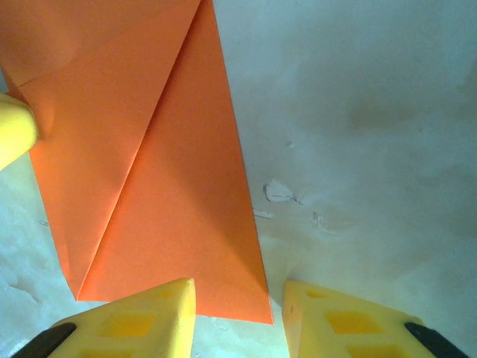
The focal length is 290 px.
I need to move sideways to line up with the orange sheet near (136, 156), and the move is 1.4 inches to the left.
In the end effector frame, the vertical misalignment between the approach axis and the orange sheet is 1.4 inches up.
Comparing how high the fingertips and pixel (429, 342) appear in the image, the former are higher.
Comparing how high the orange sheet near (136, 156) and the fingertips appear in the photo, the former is higher.
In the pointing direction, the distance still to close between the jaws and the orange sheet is 1.1 inches.
